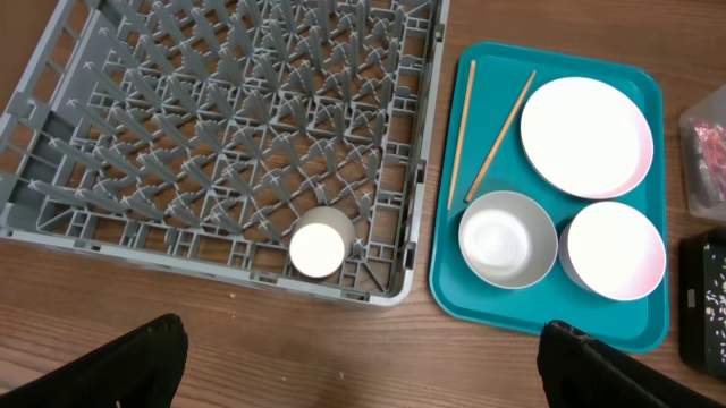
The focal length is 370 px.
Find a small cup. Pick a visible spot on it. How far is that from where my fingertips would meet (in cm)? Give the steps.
Where the fingertips would meet: at (360, 335), depth ≈ 9.5 cm
Small cup: at (323, 234), depth ≈ 37.3 cm
Forward = object depth - fingertip depth = 37.3 - 9.5 = 27.8 cm
Right of the fingertips ≈ -4.0 cm
Down from the fingertips ≈ -0.5 cm
Straight-line distance = √(forward² + right² + down²) = √(27.8² + (-4.0)² + (-0.5)²) = 28.1 cm
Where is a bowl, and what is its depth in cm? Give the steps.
Location: (507, 234)
Edge pixels: (459, 240), (557, 240)
Size in pixels = 557 - 459 = 98 px
True size ≈ 11.6 cm
Distance = focal length · true size / size in pixels = 370 · 11.6 / 98 = 43.8 cm
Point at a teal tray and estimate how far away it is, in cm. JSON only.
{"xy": [629, 323], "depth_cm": 46.6}
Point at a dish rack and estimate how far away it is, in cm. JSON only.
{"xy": [235, 113], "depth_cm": 51.2}
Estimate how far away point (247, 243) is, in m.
0.462
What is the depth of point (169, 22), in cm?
51.5
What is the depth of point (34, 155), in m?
0.453
